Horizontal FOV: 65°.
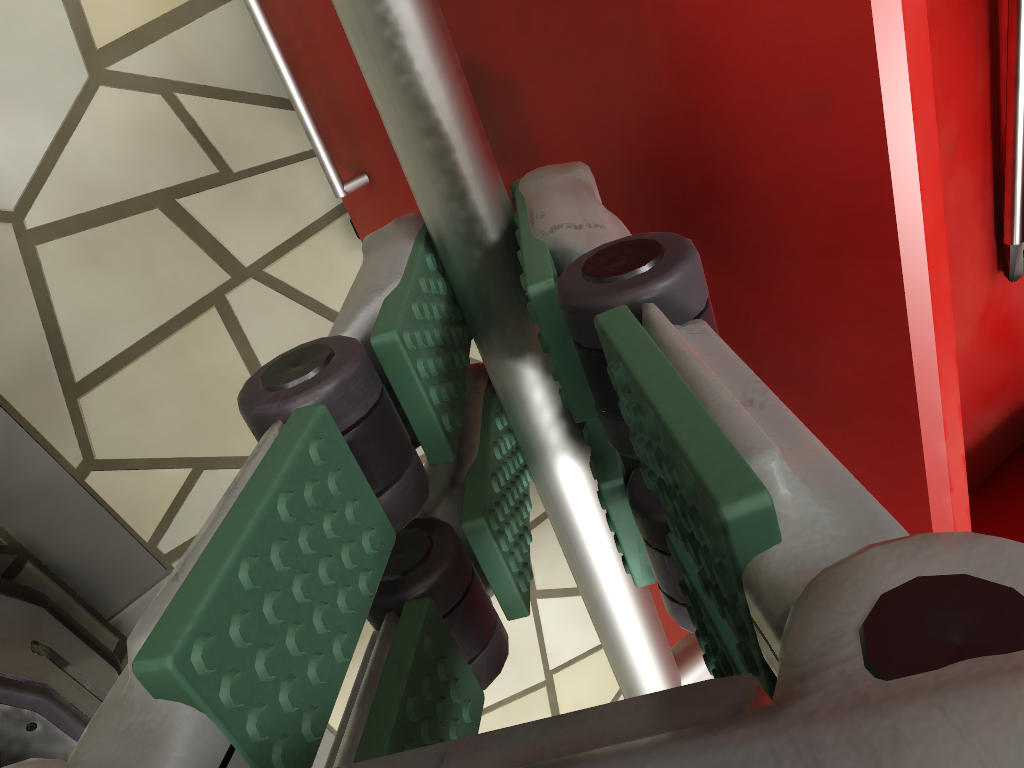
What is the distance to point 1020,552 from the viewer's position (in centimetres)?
4.0

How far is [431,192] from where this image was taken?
11.3cm

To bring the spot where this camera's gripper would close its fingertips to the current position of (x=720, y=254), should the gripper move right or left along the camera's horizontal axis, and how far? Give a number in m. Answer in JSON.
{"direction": "right", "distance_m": 0.031}

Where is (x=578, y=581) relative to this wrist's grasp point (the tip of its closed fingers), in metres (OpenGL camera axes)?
(0.011, -0.040, -0.024)

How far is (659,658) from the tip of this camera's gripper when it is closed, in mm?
72

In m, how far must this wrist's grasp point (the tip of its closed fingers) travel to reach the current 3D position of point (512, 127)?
0.055

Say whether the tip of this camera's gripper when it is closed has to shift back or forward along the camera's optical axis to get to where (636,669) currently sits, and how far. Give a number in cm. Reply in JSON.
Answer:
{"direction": "forward", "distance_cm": 3.2}

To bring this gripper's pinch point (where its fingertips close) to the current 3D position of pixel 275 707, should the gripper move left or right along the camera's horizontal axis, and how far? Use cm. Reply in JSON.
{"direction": "left", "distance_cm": 2.2}

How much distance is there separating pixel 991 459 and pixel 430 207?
0.963 feet

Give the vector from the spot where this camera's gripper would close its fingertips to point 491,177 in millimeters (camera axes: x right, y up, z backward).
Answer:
(-5, 27, 14)

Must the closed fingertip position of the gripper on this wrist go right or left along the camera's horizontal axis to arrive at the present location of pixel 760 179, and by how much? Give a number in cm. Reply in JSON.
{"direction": "right", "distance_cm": 3.2}

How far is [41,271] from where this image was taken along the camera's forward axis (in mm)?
832

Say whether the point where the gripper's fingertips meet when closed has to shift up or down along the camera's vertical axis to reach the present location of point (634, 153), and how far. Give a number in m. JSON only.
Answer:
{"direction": "up", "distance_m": 0.035}

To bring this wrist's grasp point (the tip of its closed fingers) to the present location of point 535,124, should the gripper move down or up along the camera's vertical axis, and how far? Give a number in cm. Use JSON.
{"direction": "up", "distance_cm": 4.6}

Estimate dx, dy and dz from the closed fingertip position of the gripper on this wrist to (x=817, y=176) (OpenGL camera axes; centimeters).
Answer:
(3.7, 2.4, 2.7)

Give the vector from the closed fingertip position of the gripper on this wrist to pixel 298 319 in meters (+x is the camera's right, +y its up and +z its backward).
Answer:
(-0.265, 0.077, -0.856)

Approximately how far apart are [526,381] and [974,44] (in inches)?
8.29

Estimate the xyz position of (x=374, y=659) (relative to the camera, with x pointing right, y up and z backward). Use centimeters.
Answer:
(-1.6, -3.2, -9.3)

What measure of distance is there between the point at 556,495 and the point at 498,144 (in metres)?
0.074

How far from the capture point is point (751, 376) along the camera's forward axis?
7.0 centimetres
